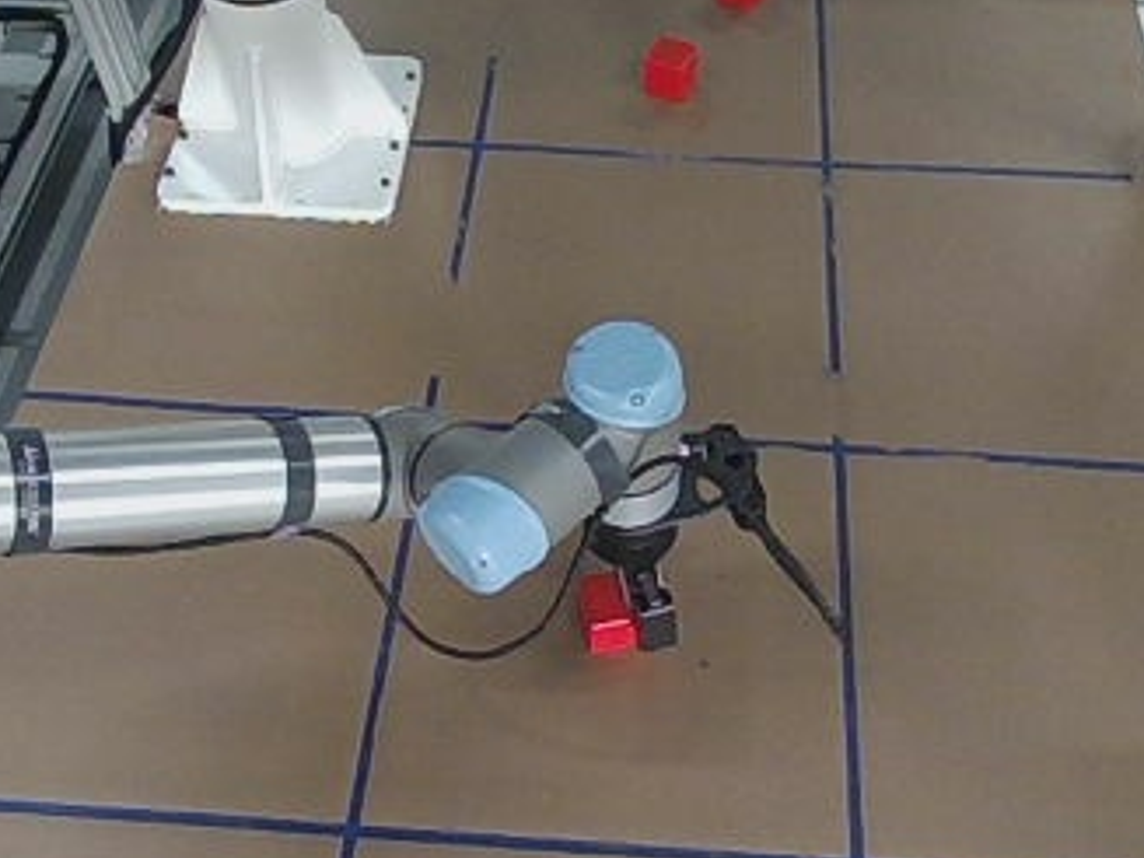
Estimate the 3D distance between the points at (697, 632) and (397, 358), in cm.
42.4
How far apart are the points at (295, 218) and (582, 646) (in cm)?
60.5
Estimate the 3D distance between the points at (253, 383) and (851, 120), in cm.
74.9
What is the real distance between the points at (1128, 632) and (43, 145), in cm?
224.8
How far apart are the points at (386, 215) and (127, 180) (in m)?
0.299
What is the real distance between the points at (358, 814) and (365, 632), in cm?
16.2
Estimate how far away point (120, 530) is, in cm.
78.9
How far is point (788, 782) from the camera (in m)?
1.049
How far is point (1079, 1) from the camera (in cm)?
163.5
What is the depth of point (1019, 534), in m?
1.182
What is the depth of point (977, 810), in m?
1.033
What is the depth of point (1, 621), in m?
1.130
